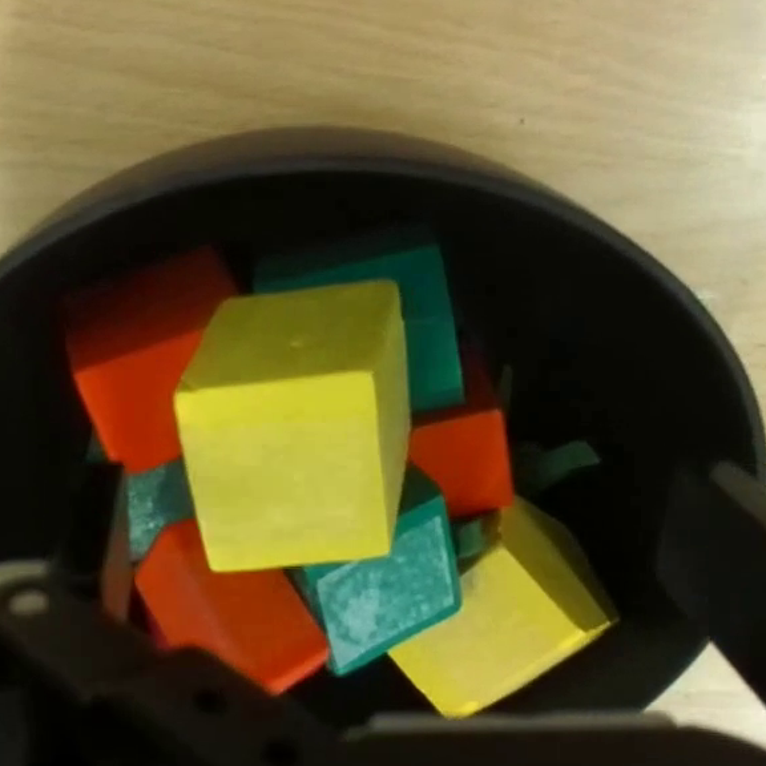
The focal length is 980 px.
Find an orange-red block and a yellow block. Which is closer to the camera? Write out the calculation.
Orange-red block: pixel (456, 450), depth ~ 19.6 cm
Yellow block: pixel (290, 392), depth ~ 14.1 cm
Comparison: 14.1 < 19.6
Answer: yellow block
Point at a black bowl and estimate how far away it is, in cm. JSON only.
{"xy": [575, 310], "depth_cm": 19.7}
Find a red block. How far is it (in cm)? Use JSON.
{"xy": [137, 319], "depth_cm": 18.0}
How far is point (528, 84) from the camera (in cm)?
19.6
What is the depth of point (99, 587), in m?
0.124
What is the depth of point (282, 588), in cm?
18.4
